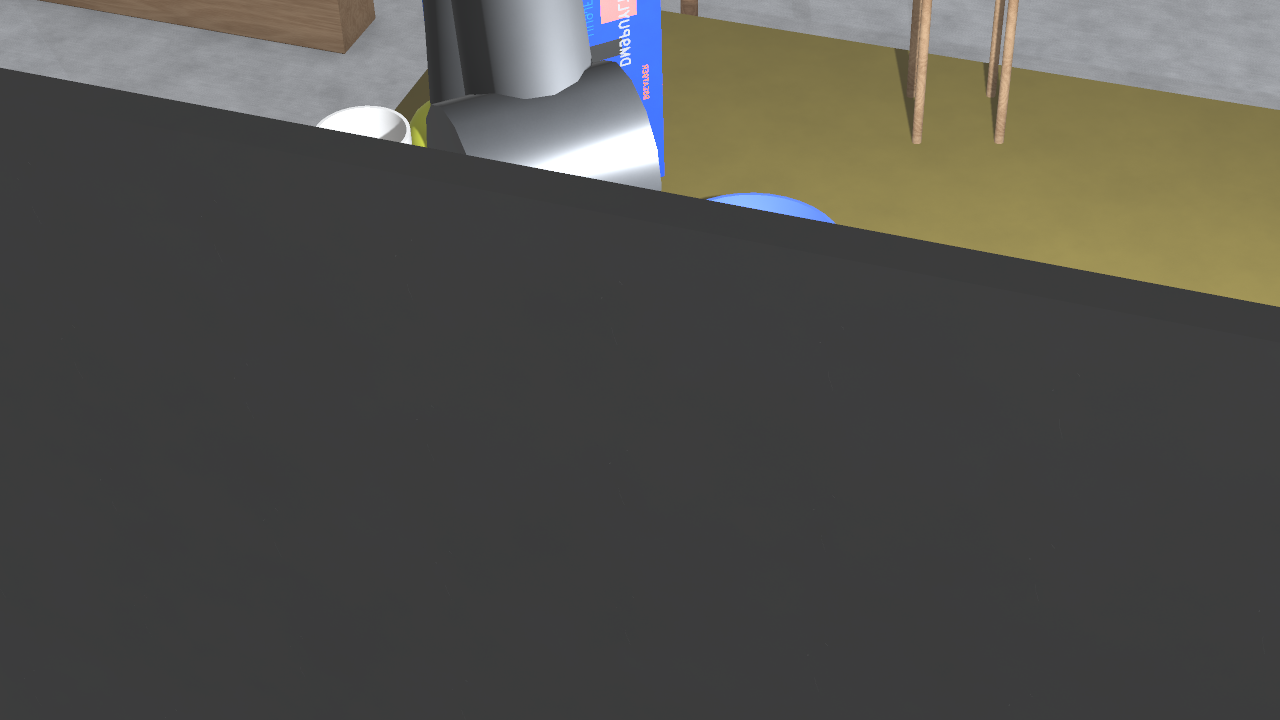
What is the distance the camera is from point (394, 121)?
169.4cm

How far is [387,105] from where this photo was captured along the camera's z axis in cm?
315.7

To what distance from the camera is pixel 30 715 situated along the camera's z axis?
115.4cm

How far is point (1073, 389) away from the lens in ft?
2.46

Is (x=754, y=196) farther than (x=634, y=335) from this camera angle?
Yes

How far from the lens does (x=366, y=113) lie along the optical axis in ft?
5.57

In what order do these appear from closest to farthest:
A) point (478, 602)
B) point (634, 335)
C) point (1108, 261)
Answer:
point (634, 335)
point (478, 602)
point (1108, 261)

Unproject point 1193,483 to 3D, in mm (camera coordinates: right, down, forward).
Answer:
(206, 46, 758)

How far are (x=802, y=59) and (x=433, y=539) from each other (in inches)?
41.48

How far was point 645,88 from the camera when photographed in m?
1.69

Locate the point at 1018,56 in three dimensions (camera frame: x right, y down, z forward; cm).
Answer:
(59.9, -48.0, 321.6)

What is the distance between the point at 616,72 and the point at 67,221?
284 millimetres

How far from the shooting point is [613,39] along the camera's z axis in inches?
64.65

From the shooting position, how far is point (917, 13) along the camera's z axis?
70.07 inches

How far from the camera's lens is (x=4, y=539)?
105.2 cm

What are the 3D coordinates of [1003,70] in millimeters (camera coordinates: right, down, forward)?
(309, -246, 1730)

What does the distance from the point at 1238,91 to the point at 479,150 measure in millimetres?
2386

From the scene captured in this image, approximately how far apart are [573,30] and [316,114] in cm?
218.8

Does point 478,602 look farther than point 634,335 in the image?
Yes

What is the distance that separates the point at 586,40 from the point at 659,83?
0.67 m

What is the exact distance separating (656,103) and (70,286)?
0.86 meters

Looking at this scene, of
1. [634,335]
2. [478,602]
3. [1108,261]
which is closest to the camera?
[634,335]

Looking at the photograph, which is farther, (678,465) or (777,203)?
(777,203)
